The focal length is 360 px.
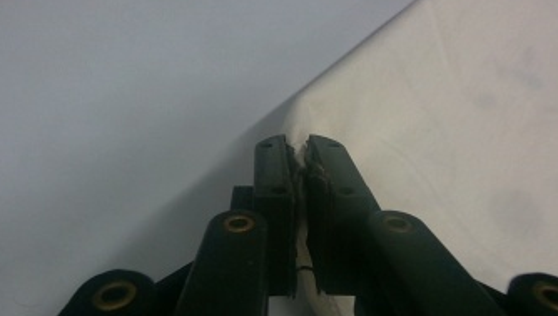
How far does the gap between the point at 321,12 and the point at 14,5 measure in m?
0.143

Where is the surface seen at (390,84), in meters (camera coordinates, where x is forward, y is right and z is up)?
(0.165, 0.050, 0.033)

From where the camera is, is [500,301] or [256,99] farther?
[256,99]

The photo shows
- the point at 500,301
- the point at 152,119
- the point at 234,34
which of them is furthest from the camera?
the point at 234,34

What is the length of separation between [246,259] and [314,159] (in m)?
0.043

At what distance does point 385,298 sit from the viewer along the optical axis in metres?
0.063

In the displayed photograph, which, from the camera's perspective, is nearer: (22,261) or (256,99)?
(22,261)

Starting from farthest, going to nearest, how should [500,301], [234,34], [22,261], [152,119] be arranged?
[234,34], [152,119], [22,261], [500,301]

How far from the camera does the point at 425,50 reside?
0.178 meters

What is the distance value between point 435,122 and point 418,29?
0.057 metres

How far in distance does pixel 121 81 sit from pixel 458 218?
0.469 ft

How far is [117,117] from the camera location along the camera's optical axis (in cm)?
13.8

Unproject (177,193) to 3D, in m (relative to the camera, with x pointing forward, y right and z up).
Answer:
(0.128, -0.036, -0.012)

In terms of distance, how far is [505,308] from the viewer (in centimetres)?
6.2

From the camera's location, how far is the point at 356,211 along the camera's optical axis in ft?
0.258

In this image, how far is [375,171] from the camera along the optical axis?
0.139 m

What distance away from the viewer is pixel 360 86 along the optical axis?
16.2 centimetres

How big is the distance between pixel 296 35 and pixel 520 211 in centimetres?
11.9

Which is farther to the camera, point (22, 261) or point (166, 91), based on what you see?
point (166, 91)

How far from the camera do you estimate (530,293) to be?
6.1 cm

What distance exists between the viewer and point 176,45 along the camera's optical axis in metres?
0.159

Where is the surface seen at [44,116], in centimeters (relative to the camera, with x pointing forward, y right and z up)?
(13.4, -9.0, 1.6)
